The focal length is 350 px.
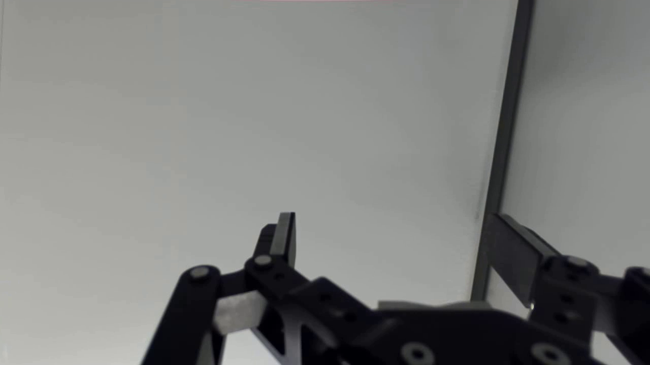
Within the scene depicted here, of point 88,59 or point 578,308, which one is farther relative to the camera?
point 88,59

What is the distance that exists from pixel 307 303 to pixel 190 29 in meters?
0.359

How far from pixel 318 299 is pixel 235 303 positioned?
0.096ft

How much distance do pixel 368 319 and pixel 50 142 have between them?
0.493m

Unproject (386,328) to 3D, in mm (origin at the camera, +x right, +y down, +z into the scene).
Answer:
(16, 35, 82)

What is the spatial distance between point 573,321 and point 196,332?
0.300 ft

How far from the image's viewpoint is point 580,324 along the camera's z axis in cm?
8.3

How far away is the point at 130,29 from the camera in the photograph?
0.390 meters

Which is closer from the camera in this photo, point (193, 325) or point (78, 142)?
point (193, 325)

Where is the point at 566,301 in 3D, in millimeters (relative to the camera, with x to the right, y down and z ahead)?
(64, 31, 90)

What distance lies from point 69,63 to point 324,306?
0.476 meters

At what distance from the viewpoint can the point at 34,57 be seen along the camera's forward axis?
1.406 ft

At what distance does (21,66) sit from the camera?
17.05 inches

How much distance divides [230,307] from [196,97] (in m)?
0.314

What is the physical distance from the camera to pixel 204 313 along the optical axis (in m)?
0.093

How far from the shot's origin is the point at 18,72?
435 millimetres

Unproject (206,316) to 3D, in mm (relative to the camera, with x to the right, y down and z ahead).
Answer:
(-30, 36, 92)

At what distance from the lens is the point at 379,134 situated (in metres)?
0.372

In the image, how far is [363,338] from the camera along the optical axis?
0.078m

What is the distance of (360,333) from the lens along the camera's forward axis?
80 millimetres

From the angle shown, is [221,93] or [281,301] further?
[221,93]
